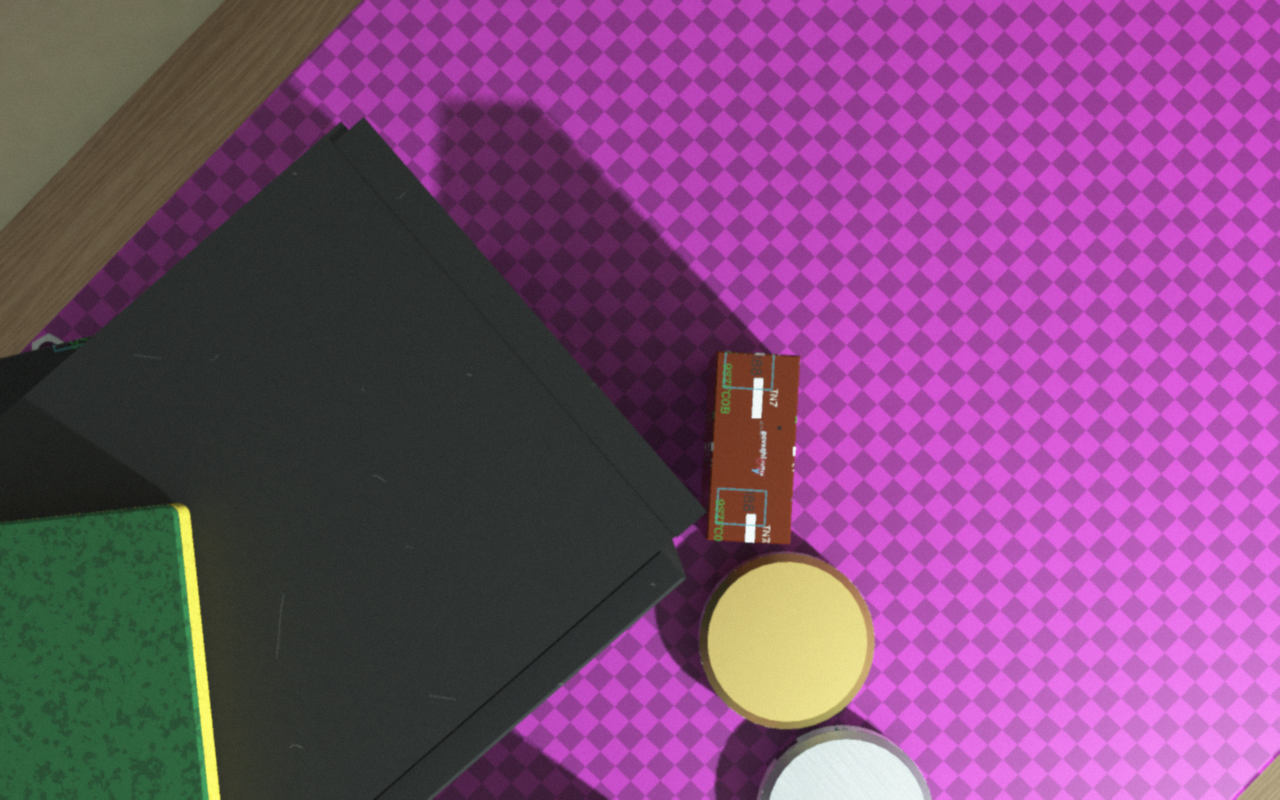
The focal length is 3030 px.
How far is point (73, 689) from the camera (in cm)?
87.2
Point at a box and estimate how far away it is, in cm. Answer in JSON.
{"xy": [749, 447], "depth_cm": 134.0}
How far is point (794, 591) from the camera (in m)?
1.47
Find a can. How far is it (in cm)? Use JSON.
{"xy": [786, 640], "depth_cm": 146.5}
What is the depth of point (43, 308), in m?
2.44
